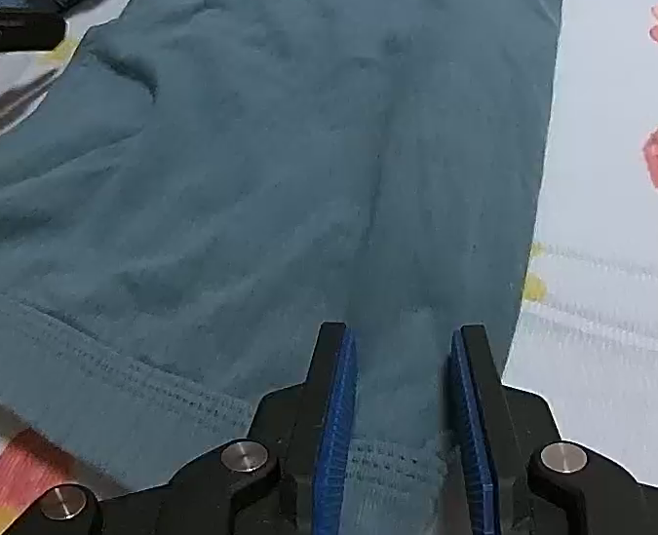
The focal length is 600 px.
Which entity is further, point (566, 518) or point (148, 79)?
point (148, 79)

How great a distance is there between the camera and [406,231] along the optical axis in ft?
0.49

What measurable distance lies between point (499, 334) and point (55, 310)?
0.12 meters

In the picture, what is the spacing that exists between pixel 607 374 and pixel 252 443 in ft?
0.27

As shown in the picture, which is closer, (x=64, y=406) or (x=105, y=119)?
(x=64, y=406)

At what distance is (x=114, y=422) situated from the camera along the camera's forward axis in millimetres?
136

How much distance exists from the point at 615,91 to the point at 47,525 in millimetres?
196

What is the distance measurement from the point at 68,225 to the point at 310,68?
98 millimetres

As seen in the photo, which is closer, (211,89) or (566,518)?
(566,518)

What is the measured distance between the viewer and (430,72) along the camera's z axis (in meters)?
0.18

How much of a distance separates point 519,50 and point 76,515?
7.12 inches

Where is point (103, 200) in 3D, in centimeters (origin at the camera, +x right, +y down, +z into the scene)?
(-7.1, -1.9, 18.4)

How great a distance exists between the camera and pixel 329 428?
9.4 centimetres

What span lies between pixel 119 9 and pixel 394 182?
0.728 feet

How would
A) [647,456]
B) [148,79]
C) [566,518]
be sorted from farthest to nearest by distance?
[148,79] > [647,456] > [566,518]

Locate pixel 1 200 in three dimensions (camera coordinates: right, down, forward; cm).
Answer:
(-10.6, -1.8, 17.7)

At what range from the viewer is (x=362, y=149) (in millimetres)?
177

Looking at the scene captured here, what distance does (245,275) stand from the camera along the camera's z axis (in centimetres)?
15.9

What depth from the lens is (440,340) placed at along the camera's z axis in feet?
0.43

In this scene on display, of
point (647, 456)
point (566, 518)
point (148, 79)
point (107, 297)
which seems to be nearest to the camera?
point (566, 518)

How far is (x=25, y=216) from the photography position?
177 millimetres

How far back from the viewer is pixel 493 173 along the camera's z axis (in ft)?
0.51

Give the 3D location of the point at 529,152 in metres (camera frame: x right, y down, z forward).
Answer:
(0.055, -0.031, 0.161)
